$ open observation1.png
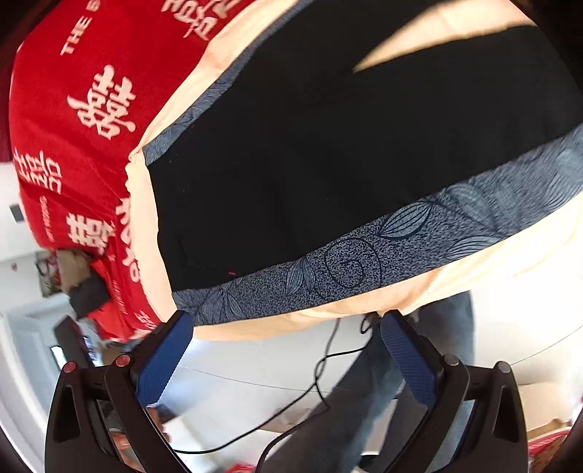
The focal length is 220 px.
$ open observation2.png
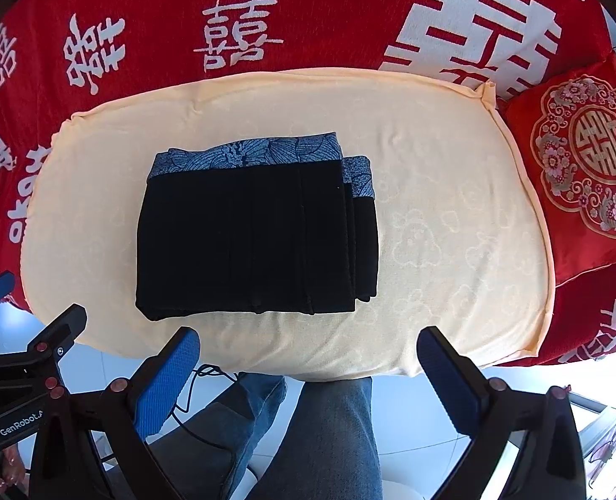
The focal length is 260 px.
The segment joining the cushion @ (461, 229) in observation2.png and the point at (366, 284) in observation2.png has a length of 18.8 centimeters.
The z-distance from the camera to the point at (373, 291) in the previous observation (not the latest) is 21.7 centimeters.
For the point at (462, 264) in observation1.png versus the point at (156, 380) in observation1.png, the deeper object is the point at (462, 264) in observation1.png.
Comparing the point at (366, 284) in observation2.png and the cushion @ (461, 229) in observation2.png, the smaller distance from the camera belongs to the point at (366, 284) in observation2.png.
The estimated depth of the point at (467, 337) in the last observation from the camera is 32.0 centimeters.
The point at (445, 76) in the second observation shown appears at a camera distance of 37.6 centimeters.
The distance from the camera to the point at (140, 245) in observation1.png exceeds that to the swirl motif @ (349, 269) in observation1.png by 32.0 centimeters.
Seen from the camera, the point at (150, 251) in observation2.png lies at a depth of 27.9 centimeters.
